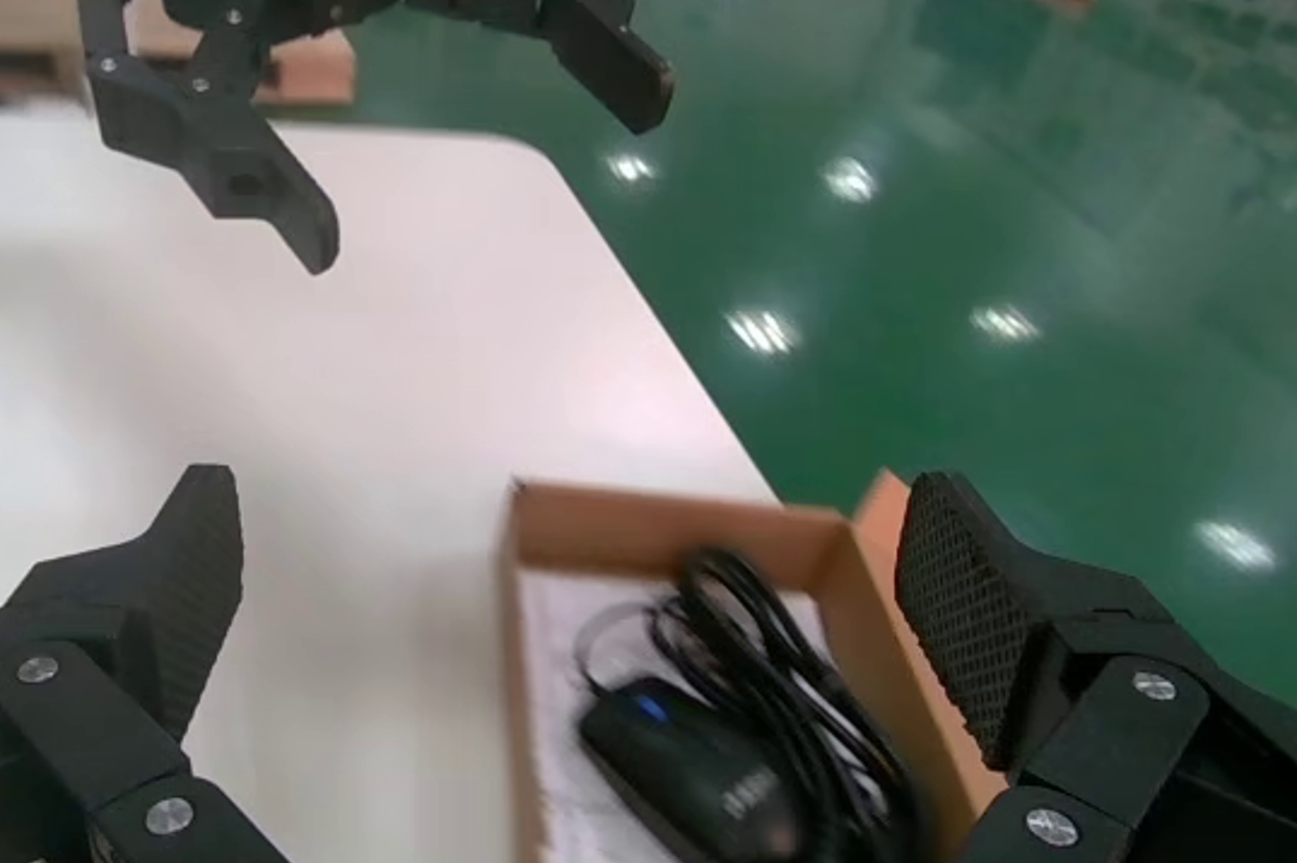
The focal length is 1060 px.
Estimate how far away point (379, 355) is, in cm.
62.9
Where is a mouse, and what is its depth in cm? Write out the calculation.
Location: (695, 777)
Edges: (650, 828), (746, 732)
Span in pixels = sqrt((746 - 650)^2 + (828 - 732)^2) = 136 px
Real span: about 5.6 cm
Distance = focal length * real span / span in pixels = 1060 * 5.6 / 136 = 43.6 cm
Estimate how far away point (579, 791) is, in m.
0.439
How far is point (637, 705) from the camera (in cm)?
44.8
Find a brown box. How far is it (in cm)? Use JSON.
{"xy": [579, 529], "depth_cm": 52.3}
